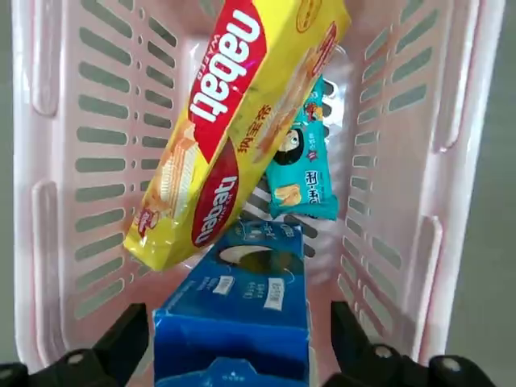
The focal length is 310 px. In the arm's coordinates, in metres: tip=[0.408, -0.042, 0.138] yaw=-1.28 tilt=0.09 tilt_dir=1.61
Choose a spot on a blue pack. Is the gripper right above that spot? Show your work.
Blue pack: pixel (235, 322)
Spot straight below the gripper: (241, 304)
Offset right in the picture ≈ 0.004 m
Offset up in the picture ≈ 0.012 m (measured parallel to the ground, though from here the point appears below the landing spot)
Picture right, in the arm's axes = (cos(yaw), sin(yaw)) = (cos(-1.28), sin(-1.28)) = (0.287, -0.958)
Picture up, in the arm's axes = (-sin(yaw), cos(yaw)) = (0.958, 0.287)
Move = offset right × picture right + offset up × picture up = 0.004 × (0.287, -0.958) + 0.012 × (0.958, 0.287) = (0.013, 0.000) m
Target = tip + move = (0.408, -0.042) + (0.013, 0.000) = (0.421, -0.042) m
Length of the move = √(0.013² + 0.000²) = 0.013 m
Lined up (within 0.02 m)? 0.013 < 0.02, so yes
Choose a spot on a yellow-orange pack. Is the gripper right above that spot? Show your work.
Yellow-orange pack: pixel (235, 120)
Spot straight below the gripper: (241, 304)
Offset right in the picture ≈ -0.006 m
Offset up in the picture ≈ 0.094 m
Picture right, in the arm's axes = (cos(yaw), sin(yaw)) = (cos(-1.28), sin(-1.28)) = (0.287, -0.958)
Picture up, in the arm's axes = (-sin(yaw), cos(yaw)) = (0.958, 0.287)
Move = offset right × picture right + offset up × picture up = -0.006 × (0.287, -0.958) + 0.094 × (0.958, 0.287) = (0.088, 0.033) m
Target = tip + move = (0.408, -0.042) + (0.088, 0.033) = (0.496, -0.009) m
Length of the move = √(0.088² + 0.033²) = 0.094 m
Lined up (within 0.02 m)? 0.094 ≥ 0.02, so no
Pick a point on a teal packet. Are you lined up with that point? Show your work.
Teal packet: pixel (301, 165)
Spot straight below the gripper: (241, 304)
Offset right in the picture ≈ 0.032 m
Offset up in the picture ≈ 0.069 m
Picture right, in the arm's axes = (cos(yaw), sin(yaw)) = (cos(-1.28), sin(-1.28)) = (0.287, -0.958)
Picture up, in the arm's axes = (-sin(yaw), cos(yaw)) = (0.958, 0.287)
Move = offset right × picture right + offset up × picture up = 0.032 × (0.287, -0.958) + 0.069 × (0.958, 0.287) = (0.075, -0.011) m
Target = tip + move = (0.408, -0.042) + (0.075, -0.011) = (0.483, -0.053) m
Length of the move = √(0.075² + (-0.011)²) = 0.076 m
Lined up (within 0.02 m)? 0.076 ≥ 0.02, so no
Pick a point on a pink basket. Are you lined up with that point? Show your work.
Pink basket: pixel (56, 120)
Spot straight below the gripper: (241, 304)
Offset right in the picture ≈ -0.089 m
Offset up in the picture ≈ 0.091 m
Picture right, in the arm's axes = (cos(yaw), sin(yaw)) = (cos(-1.28), sin(-1.28)) = (0.287, -0.958)
Picture up, in the arm's axes = (-sin(yaw), cos(yaw)) = (0.958, 0.287)
Move = offset right × picture right + offset up × picture up = -0.089 × (0.287, -0.958) + 0.091 × (0.958, 0.287) = (0.062, 0.111) m
Target = tip + move = (0.408, -0.042) + (0.062, 0.111) = (0.470, 0.069) m
Length of the move = √(0.062² + 0.111²) = 0.127 m
Lined up (within 0.02 m)? 0.127 ≥ 0.02, so no
